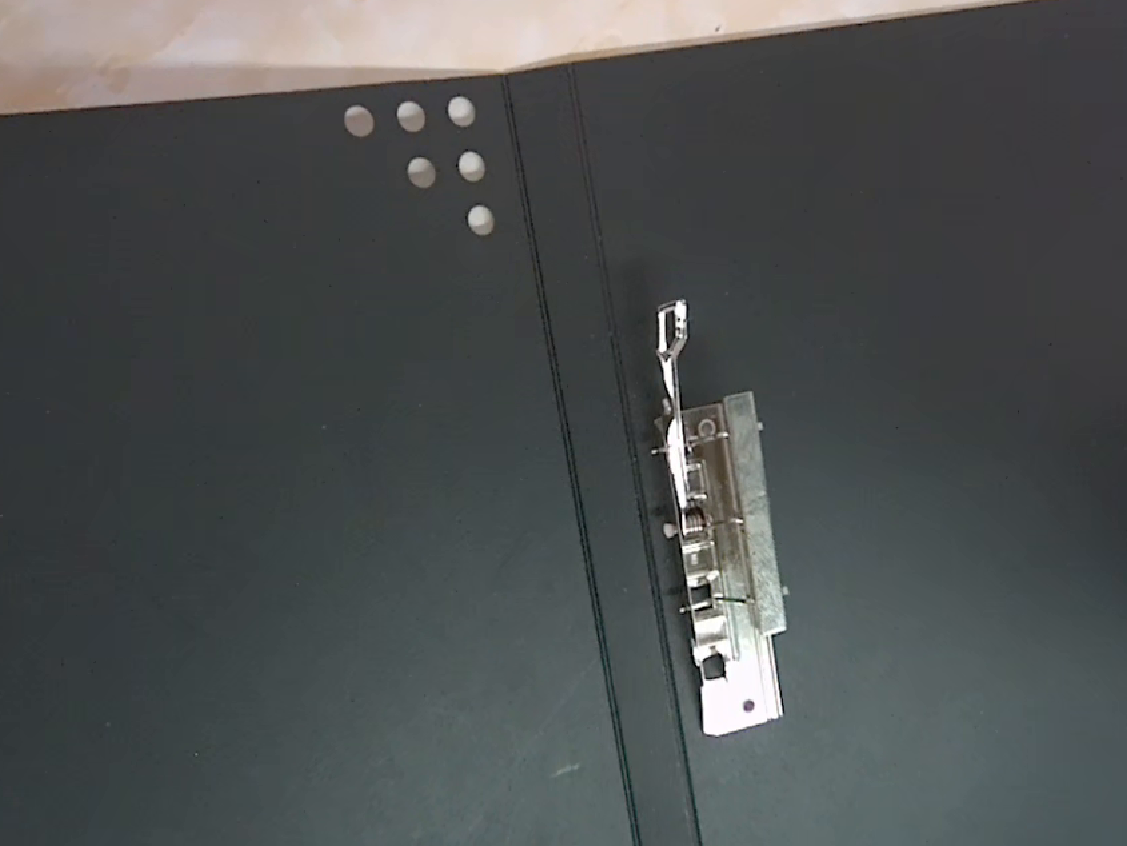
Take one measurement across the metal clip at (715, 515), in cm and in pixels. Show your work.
Actual size ~ 3.5 cm
Edge pixels: (664, 523), (769, 507)
Size in the image = sqrt((769 - 664)**2 + (523 - 507)**2) = 106 px
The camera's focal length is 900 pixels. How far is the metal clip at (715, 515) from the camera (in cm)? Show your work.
Depth = focal length * actual size / size in the image = 900 * 3.5 / 106 = 29.7 cm
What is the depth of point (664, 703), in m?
0.292
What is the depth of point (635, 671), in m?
0.289
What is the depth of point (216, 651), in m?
0.264
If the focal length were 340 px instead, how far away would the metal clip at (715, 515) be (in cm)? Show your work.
Depth = focal length * actual size / size in the image = 340 * 3.5 / 106 = 11.2 cm
